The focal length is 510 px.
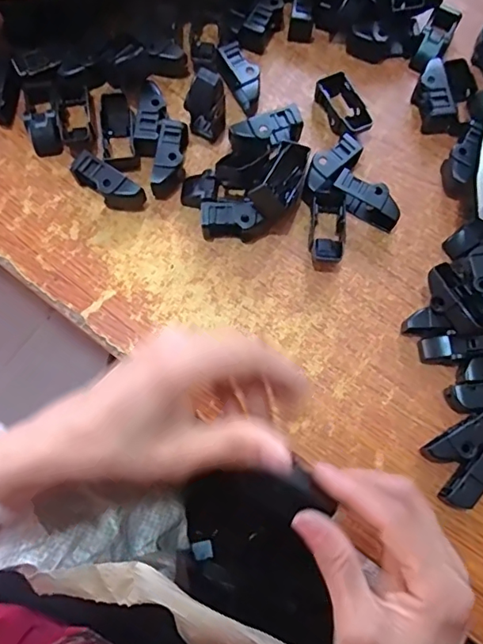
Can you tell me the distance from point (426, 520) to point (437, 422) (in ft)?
0.318

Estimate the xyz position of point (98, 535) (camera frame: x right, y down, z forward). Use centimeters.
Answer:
(-11.8, 17.6, 41.8)

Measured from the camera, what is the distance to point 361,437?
321mm

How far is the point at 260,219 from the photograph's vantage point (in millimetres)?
335

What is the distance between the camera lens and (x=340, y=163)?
0.345 meters

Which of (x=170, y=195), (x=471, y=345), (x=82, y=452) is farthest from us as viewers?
(x=170, y=195)

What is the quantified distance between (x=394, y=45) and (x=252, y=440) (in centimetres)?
32.9

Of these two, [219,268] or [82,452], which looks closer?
[82,452]

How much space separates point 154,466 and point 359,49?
0.345m

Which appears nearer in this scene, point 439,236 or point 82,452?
point 82,452

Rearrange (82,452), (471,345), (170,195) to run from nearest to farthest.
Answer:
(82,452) < (471,345) < (170,195)

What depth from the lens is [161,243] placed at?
34.9cm

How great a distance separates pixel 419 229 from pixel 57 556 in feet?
1.182

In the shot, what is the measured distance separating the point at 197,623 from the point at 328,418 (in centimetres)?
15.8

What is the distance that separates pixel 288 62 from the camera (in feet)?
1.268

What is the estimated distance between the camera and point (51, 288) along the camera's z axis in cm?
33.9

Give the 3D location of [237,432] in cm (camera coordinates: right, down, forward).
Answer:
(-0.2, 5.0, 23.2)

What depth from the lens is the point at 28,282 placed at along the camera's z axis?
34.1cm

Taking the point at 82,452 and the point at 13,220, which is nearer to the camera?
the point at 82,452

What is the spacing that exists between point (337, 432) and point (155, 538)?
22.7 cm

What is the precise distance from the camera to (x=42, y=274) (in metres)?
0.341

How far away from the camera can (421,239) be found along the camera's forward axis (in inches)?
14.00

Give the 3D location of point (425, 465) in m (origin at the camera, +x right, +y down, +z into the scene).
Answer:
(0.116, 0.090, 0.319)
